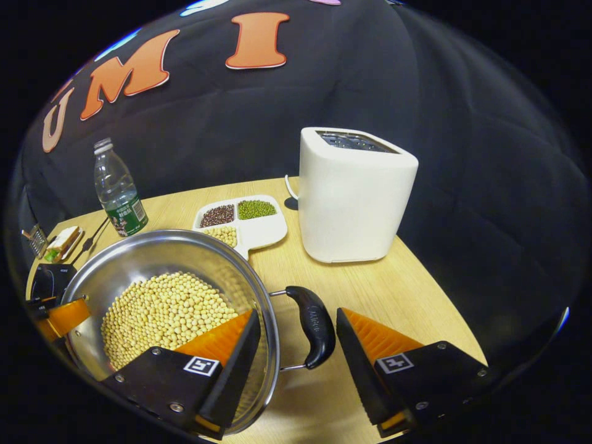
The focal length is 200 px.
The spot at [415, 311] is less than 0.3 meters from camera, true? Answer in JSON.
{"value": true}
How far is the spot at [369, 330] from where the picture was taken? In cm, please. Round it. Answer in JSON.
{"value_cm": 10}
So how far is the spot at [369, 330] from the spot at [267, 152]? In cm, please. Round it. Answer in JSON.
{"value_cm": 51}
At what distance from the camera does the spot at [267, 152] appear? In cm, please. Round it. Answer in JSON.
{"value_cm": 50}
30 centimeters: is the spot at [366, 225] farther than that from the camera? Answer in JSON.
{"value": false}
